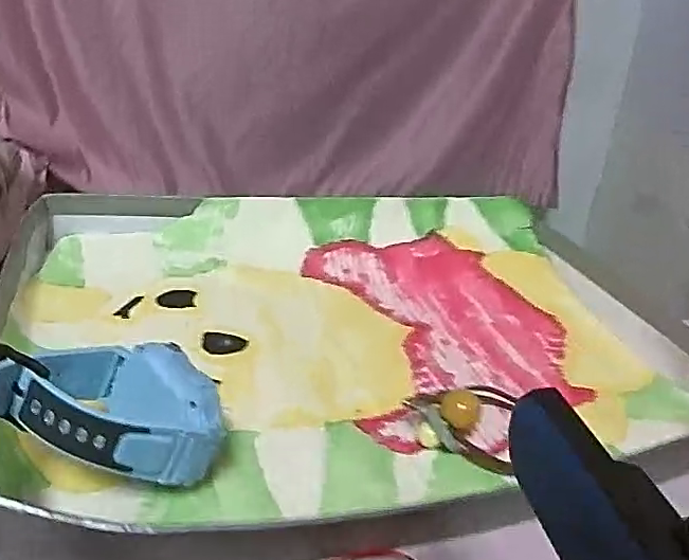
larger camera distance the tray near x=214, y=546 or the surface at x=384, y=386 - The surface at x=384, y=386.
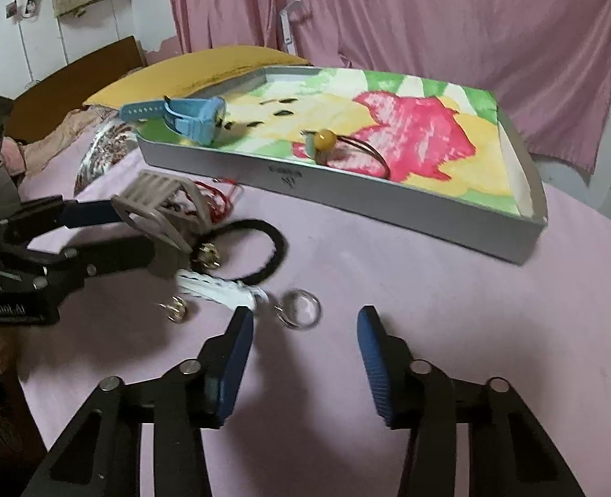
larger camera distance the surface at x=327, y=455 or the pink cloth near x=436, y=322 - The pink cloth near x=436, y=322.
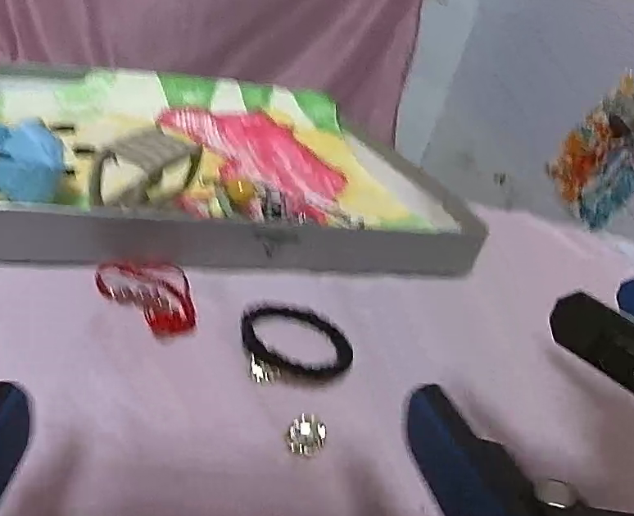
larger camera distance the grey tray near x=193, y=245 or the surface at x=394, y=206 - The surface at x=394, y=206.
